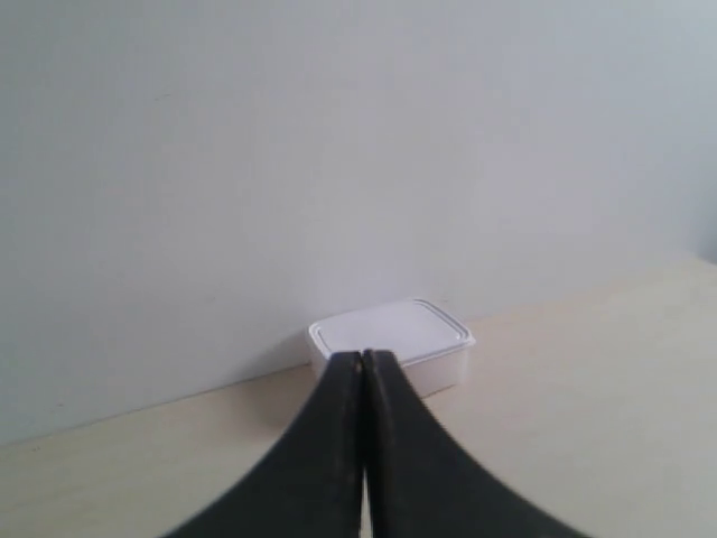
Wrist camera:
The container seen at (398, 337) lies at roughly 66 centimetres from the camera.
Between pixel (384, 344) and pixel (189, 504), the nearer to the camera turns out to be pixel (189, 504).
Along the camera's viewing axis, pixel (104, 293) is 58 centimetres out.
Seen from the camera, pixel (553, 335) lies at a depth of 78 centimetres.
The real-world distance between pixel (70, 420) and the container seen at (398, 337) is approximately 38 centimetres.
